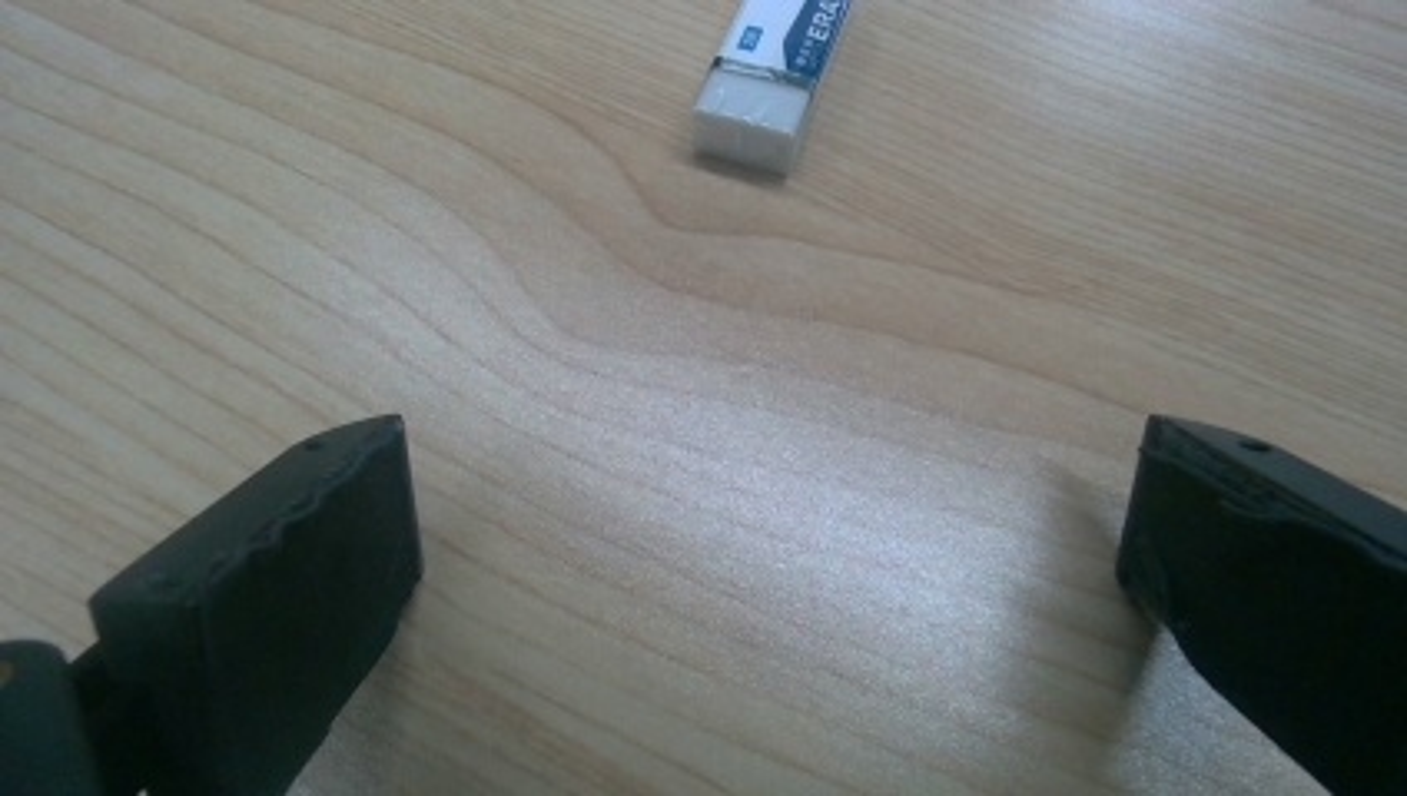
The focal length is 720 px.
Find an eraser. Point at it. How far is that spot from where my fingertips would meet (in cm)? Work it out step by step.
Where the fingertips would meet: pixel (759, 439), depth: about 11.2 cm
Eraser: pixel (754, 104), depth: about 11.5 cm
Forward = object depth - fingertip depth = 11.5 - 11.2 = 0.3 cm
Right of the fingertips: about 0.0 cm
Down from the fingertips: about -5.3 cm
Straight-line distance = sqrt(forward^2 + right^2 + down^2) = sqrt(0.3^2 + 0.0^2 + (-5.3)^2) = 5.3 cm
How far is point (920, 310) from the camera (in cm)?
11.2
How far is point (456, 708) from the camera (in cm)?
9.0
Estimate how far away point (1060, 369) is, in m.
0.11
